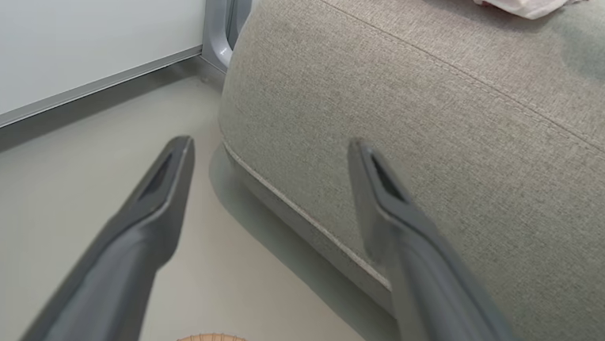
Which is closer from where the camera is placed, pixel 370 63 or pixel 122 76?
pixel 370 63

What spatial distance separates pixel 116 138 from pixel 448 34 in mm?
480

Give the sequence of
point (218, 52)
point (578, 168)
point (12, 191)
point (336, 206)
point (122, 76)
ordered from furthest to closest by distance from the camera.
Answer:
point (218, 52), point (122, 76), point (12, 191), point (336, 206), point (578, 168)

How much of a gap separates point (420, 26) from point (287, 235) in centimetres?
32.6

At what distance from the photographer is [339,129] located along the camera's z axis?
1.130 ft

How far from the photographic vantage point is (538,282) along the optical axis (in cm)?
30.4

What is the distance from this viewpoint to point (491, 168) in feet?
0.96

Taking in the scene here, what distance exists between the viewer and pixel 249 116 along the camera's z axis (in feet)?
1.34

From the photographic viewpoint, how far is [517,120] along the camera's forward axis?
0.939ft

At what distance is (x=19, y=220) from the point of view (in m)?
0.44

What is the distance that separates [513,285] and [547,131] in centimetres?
12.0

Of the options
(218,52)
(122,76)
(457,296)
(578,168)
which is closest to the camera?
(457,296)

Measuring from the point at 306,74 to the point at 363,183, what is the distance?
0.874ft

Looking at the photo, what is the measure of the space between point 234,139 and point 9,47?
0.946 ft

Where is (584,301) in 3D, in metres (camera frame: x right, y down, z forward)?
(0.196, 0.091, 0.293)

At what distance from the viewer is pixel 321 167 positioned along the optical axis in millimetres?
375

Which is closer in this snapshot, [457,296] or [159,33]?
[457,296]

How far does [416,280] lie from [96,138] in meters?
0.59

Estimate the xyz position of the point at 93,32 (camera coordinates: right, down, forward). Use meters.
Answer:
(-0.284, -0.187, 0.476)

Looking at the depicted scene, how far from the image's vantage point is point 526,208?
0.29 meters

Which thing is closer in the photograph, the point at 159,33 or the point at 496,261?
the point at 496,261

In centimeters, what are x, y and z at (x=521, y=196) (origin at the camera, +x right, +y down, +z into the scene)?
(15.4, 1.7, 28.9)

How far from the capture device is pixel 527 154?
284 millimetres
